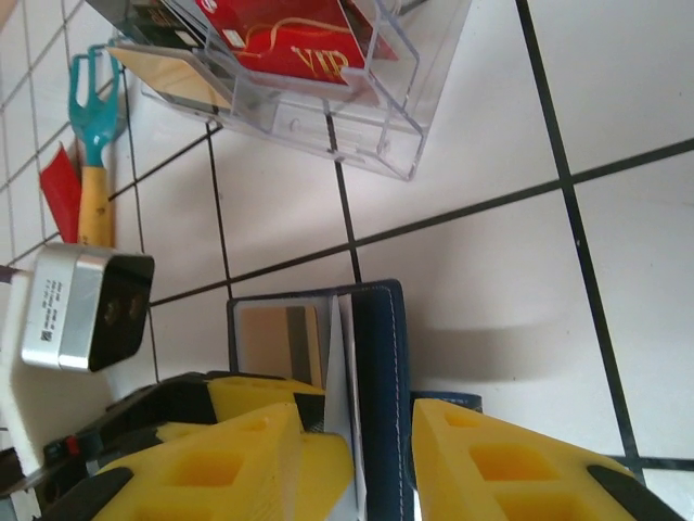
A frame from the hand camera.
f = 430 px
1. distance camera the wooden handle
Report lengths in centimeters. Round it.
I'd estimate 35 centimetres.
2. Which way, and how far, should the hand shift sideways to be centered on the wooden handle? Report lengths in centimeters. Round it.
Close to 21 centimetres to the left.
